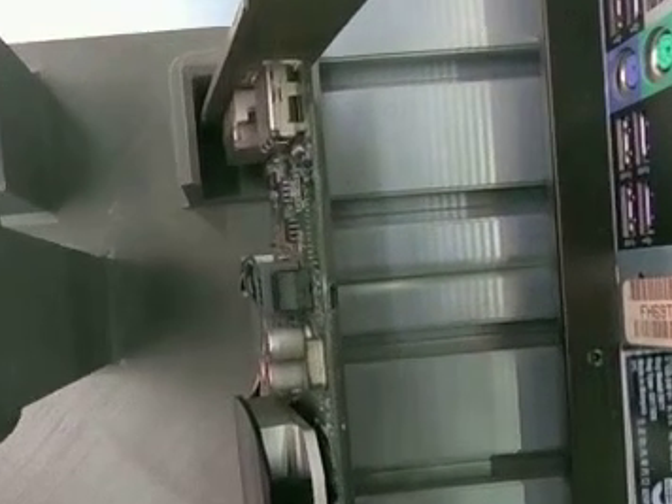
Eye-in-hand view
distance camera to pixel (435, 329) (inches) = 8.8
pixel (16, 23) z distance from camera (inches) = 8.4
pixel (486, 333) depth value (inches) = 8.8
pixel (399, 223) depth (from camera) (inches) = 8.8
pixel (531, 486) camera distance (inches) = 8.8
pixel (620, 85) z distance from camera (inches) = 8.2
